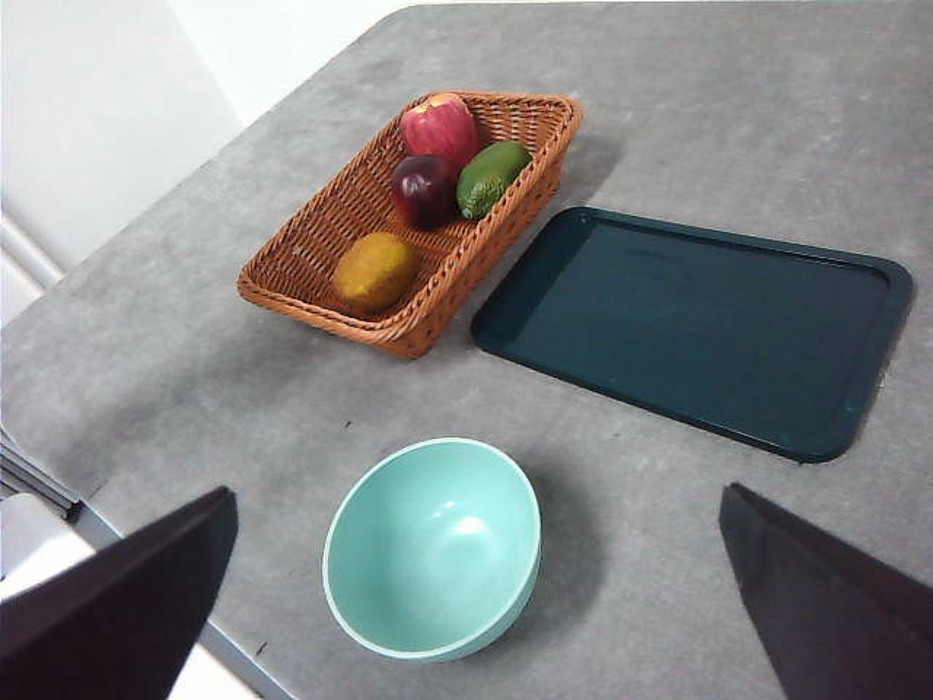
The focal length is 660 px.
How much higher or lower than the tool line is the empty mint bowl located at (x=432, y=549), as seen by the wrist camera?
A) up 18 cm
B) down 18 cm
B
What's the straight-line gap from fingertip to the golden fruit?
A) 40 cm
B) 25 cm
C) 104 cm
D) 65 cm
A
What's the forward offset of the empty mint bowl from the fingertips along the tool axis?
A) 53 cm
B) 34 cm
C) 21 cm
C
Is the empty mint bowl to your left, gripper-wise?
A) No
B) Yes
B
